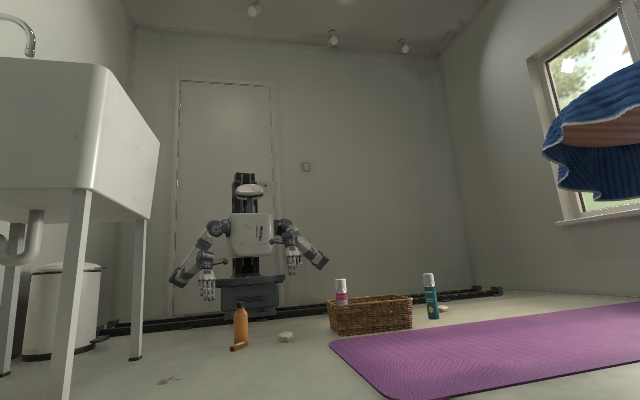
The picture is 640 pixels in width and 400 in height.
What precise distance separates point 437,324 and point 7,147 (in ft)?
5.234

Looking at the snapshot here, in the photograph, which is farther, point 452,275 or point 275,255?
point 452,275

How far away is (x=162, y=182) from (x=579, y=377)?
8.763 feet

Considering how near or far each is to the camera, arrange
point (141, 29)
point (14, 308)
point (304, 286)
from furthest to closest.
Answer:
1. point (141, 29)
2. point (304, 286)
3. point (14, 308)

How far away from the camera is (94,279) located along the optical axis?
1.397m

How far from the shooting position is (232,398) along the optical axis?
28.54 inches

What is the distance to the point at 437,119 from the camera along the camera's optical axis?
10.773ft

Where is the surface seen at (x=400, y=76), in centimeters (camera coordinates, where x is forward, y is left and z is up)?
(330.1, -86.5, 132.7)

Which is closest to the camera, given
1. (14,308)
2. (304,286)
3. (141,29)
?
(14,308)

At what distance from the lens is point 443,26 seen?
118.25 inches

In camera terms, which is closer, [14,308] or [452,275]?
[14,308]

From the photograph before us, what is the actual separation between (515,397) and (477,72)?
296.4cm

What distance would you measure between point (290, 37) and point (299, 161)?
4.116ft

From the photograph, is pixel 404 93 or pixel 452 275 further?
pixel 404 93

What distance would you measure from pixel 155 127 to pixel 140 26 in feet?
3.205

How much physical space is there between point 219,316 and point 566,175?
1.914m

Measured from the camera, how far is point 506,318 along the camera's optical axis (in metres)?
1.384

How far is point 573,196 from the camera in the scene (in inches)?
84.12

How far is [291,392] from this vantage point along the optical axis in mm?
736

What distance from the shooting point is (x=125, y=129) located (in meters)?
0.966

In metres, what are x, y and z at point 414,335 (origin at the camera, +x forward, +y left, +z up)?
(1.188, -0.366, -0.524)

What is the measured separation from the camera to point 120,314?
2.245 m

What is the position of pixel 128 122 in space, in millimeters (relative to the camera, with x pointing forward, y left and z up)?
(987, 615, 249)
